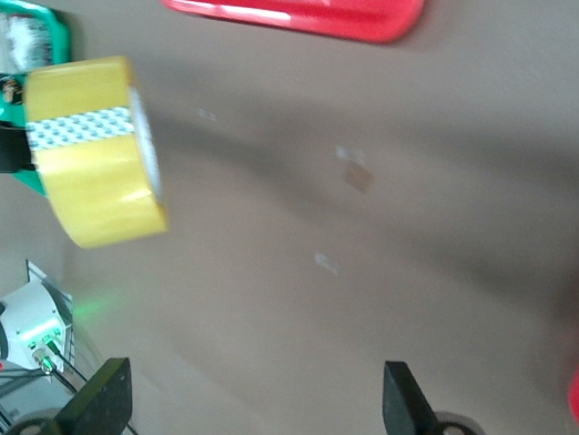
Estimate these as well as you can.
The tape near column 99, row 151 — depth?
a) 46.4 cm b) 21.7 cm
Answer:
b
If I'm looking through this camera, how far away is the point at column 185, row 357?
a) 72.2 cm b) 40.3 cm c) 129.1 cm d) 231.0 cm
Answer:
a
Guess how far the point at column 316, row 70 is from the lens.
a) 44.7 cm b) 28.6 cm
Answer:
a
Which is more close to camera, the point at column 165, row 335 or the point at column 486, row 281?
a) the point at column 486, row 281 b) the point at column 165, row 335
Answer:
a
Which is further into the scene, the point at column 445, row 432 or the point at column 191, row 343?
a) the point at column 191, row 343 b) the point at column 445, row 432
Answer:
a
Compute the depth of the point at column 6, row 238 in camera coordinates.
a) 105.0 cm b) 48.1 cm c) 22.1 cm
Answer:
a
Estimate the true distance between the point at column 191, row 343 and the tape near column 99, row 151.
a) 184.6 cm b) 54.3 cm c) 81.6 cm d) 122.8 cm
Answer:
b
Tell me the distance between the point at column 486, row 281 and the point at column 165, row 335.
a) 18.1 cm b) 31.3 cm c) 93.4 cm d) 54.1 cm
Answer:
d
